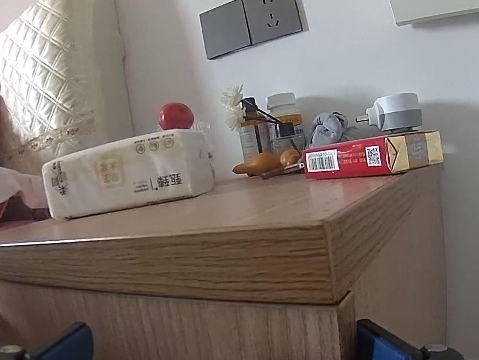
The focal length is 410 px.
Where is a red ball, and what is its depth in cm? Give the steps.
Position in the image: (173, 114)
Opposite edges: (158, 116), (193, 114)
Size in the image = √((193 - 158)² + (116 - 114)²) = 35 px
Physical size ≈ 3.3 cm
Depth = focal length × physical size / size in the image = 410 × 3.3 / 35 = 38.7 cm
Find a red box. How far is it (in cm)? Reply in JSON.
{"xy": [403, 151], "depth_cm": 21.7}
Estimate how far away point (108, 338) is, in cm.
20.1
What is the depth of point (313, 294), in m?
0.121
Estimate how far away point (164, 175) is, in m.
0.324
